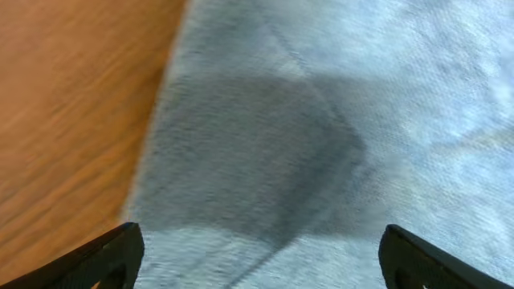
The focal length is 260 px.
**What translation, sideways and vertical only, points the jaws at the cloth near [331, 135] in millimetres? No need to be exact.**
Adjust 40 millimetres to the right and 15 millimetres up.

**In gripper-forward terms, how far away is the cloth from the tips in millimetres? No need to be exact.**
Estimated 58 millimetres.

